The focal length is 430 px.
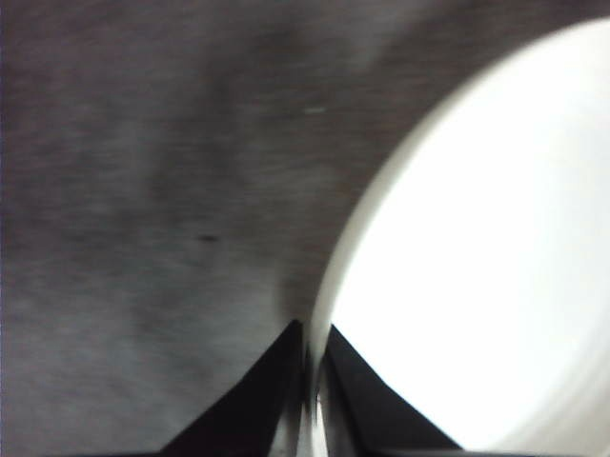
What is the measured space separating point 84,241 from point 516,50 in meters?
0.139

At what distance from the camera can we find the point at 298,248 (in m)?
0.139

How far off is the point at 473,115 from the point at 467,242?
0.126 feet

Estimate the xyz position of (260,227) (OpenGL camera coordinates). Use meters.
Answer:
(-0.016, 0.001, -0.132)

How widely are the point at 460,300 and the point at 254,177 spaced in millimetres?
77

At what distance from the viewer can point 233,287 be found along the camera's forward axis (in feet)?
0.446

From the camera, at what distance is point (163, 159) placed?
4.53 inches

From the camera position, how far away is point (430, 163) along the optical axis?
12.6cm

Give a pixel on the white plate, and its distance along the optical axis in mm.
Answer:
[477,268], 140 mm

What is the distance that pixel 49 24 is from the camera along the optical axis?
0.315ft

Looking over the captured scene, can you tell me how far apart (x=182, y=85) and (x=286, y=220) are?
4.8cm

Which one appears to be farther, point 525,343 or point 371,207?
point 525,343

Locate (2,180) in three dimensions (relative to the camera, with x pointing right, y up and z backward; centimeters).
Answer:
(-7.4, 1.2, -10.4)

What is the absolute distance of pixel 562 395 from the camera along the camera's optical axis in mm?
179

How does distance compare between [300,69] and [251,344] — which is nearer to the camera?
[300,69]

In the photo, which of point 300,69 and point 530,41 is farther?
point 530,41

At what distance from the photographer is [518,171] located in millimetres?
134

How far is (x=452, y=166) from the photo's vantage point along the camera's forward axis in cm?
12.7
